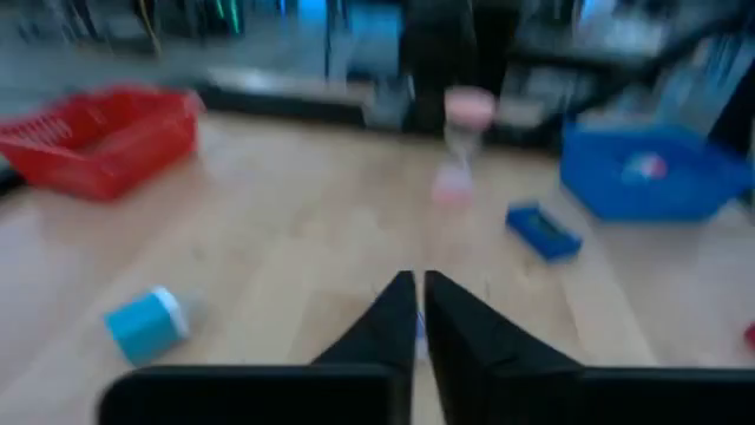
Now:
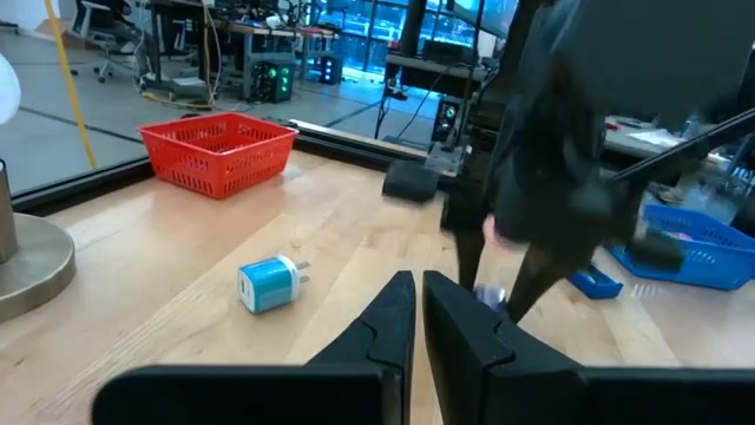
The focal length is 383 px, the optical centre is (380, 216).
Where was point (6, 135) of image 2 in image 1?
out of view
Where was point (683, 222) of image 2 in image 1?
[656, 145]
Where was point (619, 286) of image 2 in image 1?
[579, 242]
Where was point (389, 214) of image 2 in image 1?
[321, 185]
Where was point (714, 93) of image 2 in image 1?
moved
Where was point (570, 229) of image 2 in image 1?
moved
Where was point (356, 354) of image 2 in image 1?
on the gripper
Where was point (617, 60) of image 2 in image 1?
moved
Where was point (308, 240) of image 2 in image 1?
[217, 242]
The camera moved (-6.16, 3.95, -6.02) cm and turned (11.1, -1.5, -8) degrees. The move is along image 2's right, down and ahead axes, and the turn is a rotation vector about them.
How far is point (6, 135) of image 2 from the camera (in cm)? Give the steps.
In image 1: out of view, so can't triangulate
Depth by eye ≈ 243.5 cm
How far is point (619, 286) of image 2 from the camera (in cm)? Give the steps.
In image 1: (579, 242)
Lens distortion: small
With the camera's turn undone = (579, 242) rotated by (-11.1, 1.5, 8) degrees = (589, 349)
Shift in y = 349 - 286 = 63 px
Pixels from centre = 349 - 216 = 133 px
Depth = (focal length * move down - pixels from centre * move ahead) / shift = (383 * 3.95 - 133 * (-6.02)) / 63 = (1512.85 - (-800.66)) / 63 = 2313.51 / 63 = 36.7 cm
